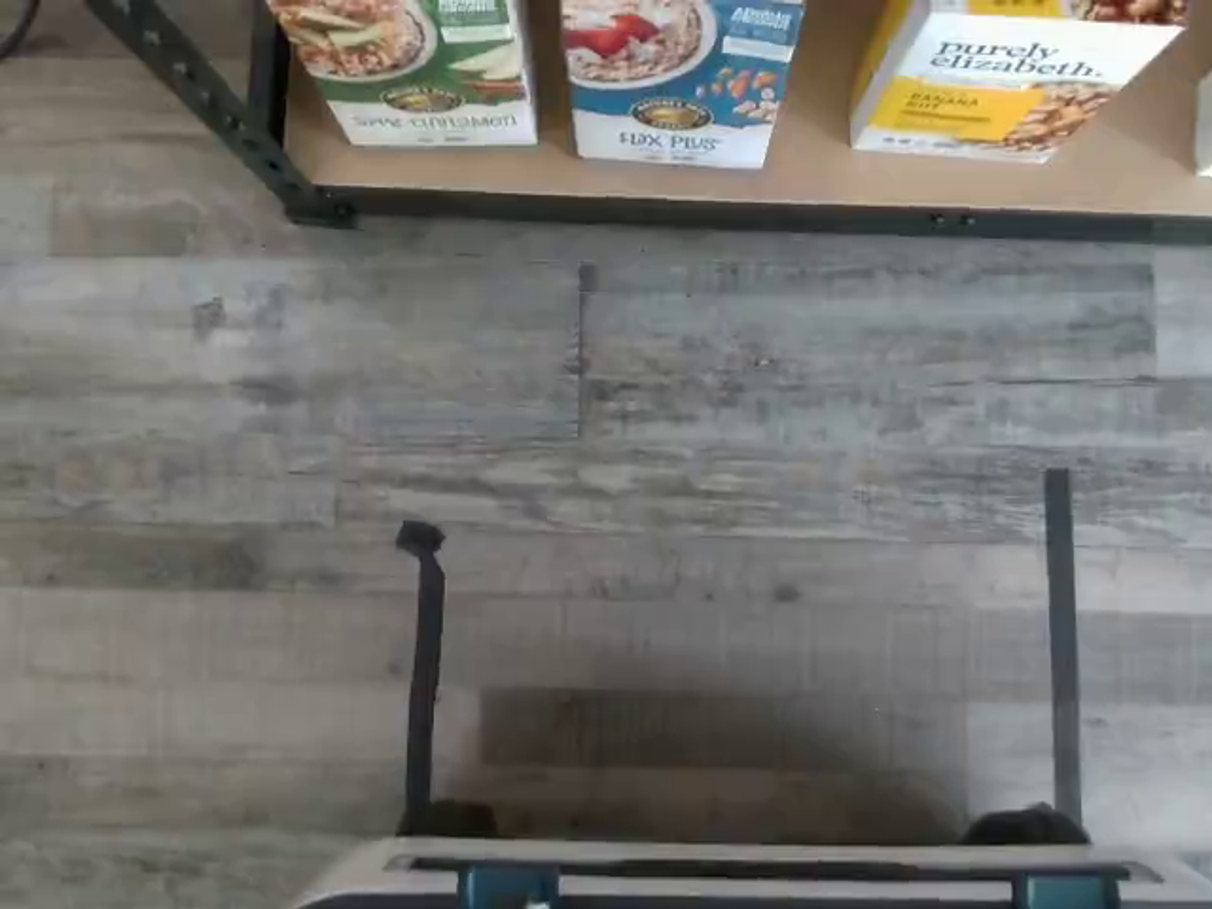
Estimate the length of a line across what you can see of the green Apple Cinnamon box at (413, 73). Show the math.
True size ~ 12.7 cm
Endpoints: (309, 73), (531, 73)
Apparent size = 531 - 309 = 222 px
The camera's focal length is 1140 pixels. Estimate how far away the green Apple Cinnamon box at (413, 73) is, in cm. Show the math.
Distance from the camera = focal length * true size / apparent size = 1140 * 12.7 / 222 = 65.2 cm
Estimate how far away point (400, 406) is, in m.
0.849
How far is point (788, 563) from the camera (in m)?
0.832
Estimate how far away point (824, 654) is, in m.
0.828
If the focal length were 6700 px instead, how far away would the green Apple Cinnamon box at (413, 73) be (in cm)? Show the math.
Distance from the camera = focal length * true size / apparent size = 6700 * 12.7 / 222 = 383.3 cm
